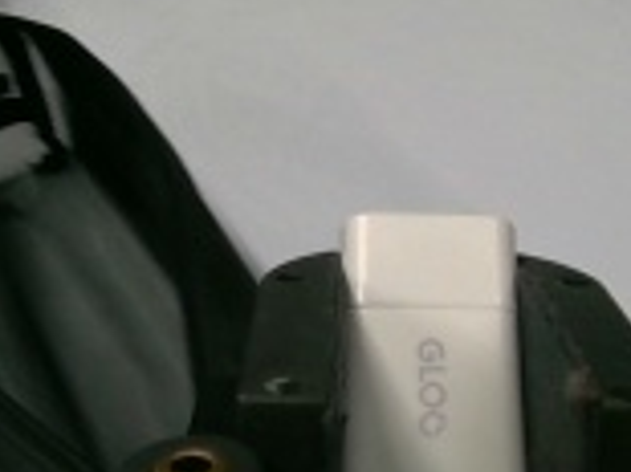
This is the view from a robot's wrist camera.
Please identify which of pixel (380,250) and pixel (604,18) is nearest the camera. Answer in JSON. Answer: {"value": "pixel (380,250)"}
Please report the distance between the lens and pixel (287,42). Use centimeters. Answer in JSON. Answer: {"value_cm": 35.9}
How far off is pixel (319,168) from whoever took this picture, in centimeters? Answer in JSON. Answer: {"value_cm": 30.5}
